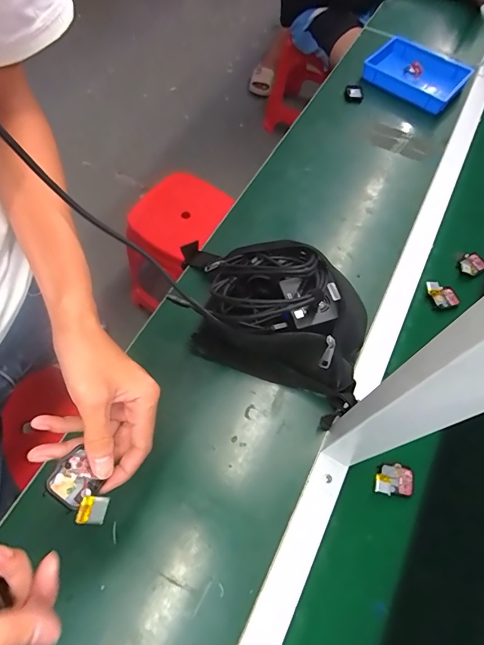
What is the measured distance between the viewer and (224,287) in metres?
0.51

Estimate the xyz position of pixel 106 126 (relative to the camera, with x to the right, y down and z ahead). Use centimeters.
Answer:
(-58.8, -85.3, 169.6)

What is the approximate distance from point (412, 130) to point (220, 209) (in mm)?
485

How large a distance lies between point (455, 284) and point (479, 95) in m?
0.53

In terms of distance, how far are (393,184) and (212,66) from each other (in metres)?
1.70

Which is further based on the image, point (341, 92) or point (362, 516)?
point (341, 92)

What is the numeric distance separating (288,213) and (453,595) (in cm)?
86.4

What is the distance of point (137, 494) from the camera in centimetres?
48.9

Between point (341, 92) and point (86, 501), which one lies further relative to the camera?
point (341, 92)

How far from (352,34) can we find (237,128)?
29.75 inches

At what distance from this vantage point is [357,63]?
83.7cm

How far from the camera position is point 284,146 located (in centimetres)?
75.4

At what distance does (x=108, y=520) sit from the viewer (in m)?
0.47

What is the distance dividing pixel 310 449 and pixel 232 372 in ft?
0.47

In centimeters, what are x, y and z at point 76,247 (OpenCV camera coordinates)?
(-14.7, -6.7, 35.1)

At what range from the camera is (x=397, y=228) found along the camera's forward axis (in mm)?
700

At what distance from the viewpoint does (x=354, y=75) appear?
0.82 meters

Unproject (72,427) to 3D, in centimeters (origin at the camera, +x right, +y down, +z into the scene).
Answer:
(-14.2, 8.8, 33.5)

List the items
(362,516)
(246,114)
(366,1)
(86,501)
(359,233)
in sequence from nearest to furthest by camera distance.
(86,501) → (362,516) → (359,233) → (366,1) → (246,114)

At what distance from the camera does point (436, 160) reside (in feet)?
2.53

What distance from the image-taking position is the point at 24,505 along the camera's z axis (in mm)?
457

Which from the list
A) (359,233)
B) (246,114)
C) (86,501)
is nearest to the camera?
(86,501)

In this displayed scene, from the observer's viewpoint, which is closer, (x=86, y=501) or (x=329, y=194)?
(x=86, y=501)
